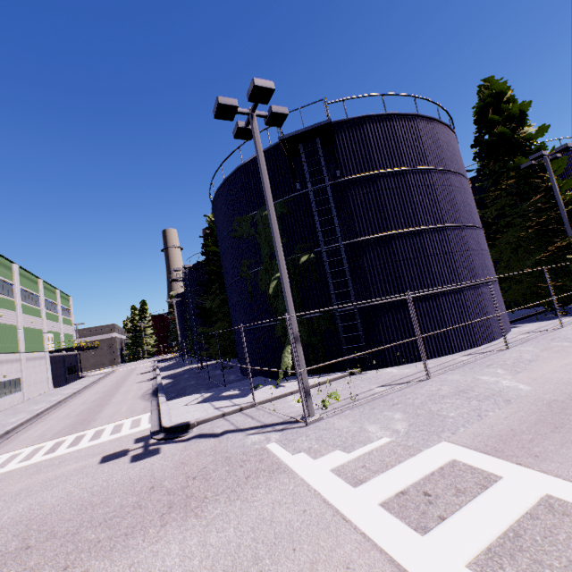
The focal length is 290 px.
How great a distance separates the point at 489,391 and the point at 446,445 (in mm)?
3171

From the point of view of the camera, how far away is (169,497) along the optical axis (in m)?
5.88

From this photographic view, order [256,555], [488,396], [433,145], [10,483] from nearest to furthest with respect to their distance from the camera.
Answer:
[256,555]
[488,396]
[10,483]
[433,145]

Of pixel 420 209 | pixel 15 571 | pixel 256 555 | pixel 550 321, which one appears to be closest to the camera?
pixel 256 555

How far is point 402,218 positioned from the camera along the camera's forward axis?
13.8 meters

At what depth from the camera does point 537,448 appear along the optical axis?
511cm

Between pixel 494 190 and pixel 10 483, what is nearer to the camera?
pixel 10 483

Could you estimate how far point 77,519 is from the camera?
5723mm

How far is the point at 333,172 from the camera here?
46.5ft

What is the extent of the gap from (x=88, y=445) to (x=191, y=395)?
4863 millimetres

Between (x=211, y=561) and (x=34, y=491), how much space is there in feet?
22.1

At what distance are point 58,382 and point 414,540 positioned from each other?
2058 inches

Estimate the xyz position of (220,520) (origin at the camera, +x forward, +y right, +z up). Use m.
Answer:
(4.83, -1.11, -3.96)

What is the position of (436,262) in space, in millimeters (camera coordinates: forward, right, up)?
(13742, 7236, 1138)

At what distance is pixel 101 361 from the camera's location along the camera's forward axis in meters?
73.8

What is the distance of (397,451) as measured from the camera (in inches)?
233

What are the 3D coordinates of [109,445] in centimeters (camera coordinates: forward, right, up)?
(1005, -620, -560)

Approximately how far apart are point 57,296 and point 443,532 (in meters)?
57.5

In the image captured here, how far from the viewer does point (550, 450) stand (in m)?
4.96

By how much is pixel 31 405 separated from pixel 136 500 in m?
29.4

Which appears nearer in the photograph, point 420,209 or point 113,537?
point 113,537

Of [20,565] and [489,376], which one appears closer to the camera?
[20,565]

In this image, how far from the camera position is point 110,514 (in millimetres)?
5680
